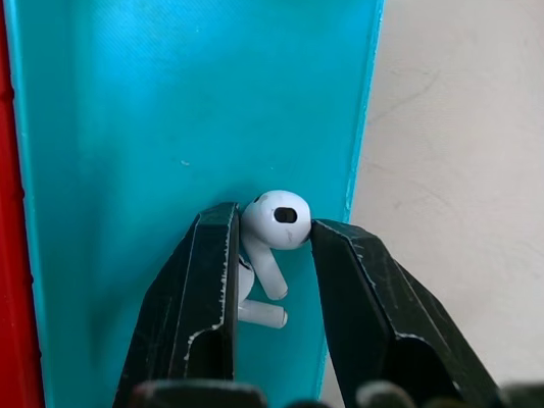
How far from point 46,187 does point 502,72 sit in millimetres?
123

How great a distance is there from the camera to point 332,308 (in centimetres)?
8.4

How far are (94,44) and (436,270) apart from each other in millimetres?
118

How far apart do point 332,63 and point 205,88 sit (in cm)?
3.2

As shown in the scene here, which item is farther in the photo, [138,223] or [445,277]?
[445,277]

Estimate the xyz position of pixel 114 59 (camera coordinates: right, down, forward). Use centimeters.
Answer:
(-3.4, -3.2, 8.6)

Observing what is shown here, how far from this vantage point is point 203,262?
0.226 feet

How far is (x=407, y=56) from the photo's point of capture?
11.0cm

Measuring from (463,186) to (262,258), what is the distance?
70 mm

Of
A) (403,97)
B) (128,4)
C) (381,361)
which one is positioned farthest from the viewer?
(403,97)

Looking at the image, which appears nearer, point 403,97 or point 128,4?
point 128,4

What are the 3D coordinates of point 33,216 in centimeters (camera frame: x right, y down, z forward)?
(-4.4, 0.2, 7.1)

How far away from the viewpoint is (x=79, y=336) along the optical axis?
0.09m

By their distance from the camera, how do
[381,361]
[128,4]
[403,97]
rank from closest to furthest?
[381,361] < [128,4] < [403,97]

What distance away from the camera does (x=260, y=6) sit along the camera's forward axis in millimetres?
92

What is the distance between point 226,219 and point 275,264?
2.3 cm

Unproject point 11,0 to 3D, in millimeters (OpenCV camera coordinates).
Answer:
(-41, -32, 61)

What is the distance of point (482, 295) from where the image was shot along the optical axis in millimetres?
142

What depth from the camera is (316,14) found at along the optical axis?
0.312 feet

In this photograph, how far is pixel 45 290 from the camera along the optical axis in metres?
0.08

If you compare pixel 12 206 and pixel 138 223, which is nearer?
pixel 12 206

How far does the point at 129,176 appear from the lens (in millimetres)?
93

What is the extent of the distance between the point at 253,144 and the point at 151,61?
0.03 metres
